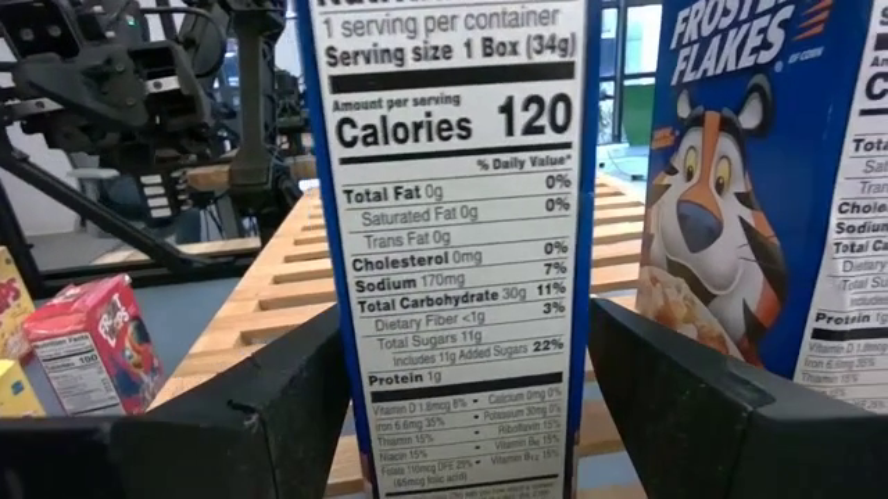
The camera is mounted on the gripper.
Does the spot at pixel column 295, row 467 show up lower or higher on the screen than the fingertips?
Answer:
Lower
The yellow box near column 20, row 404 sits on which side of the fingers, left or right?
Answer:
Left
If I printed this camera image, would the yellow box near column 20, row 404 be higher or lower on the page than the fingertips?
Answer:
Lower
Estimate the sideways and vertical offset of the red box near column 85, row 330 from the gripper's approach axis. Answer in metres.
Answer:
0.263 m to the left, then 0.111 m down
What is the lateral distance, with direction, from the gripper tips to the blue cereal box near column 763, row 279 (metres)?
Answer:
0.054 m to the right
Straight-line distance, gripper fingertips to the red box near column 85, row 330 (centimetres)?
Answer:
Approx. 33.4 cm
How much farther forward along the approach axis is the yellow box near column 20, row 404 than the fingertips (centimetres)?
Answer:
Approx. 11.0 cm
